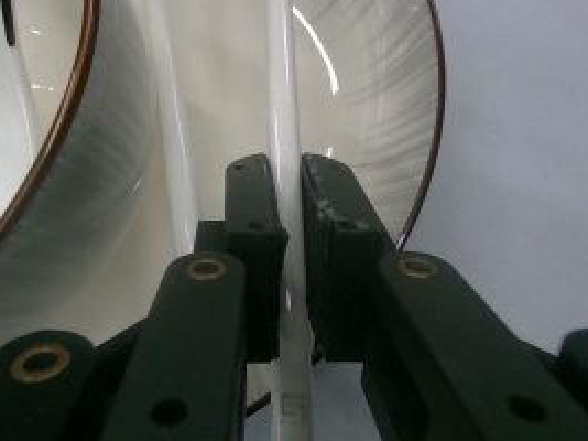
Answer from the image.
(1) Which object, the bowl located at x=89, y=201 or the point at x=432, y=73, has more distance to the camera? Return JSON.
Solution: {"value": "point at x=432, y=73"}
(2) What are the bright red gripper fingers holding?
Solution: The gripper fingers are black, not red, and they are holding a slim white handle.
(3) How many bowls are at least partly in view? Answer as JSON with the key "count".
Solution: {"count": 2}
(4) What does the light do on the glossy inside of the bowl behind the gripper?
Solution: It makes bright, streaky reflections
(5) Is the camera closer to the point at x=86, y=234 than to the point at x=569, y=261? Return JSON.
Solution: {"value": true}
